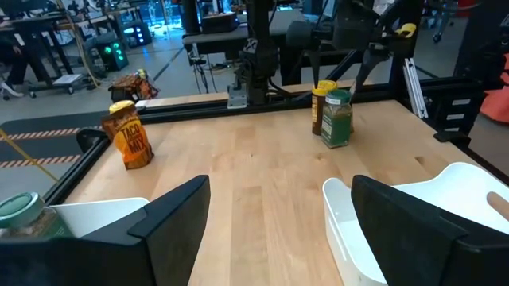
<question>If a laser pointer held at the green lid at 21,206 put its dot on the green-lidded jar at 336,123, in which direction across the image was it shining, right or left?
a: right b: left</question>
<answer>a</answer>
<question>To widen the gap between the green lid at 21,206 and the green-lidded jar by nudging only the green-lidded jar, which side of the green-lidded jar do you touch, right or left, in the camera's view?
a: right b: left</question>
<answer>b</answer>
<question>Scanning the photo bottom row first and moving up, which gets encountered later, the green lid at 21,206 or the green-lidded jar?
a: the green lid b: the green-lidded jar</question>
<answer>b</answer>
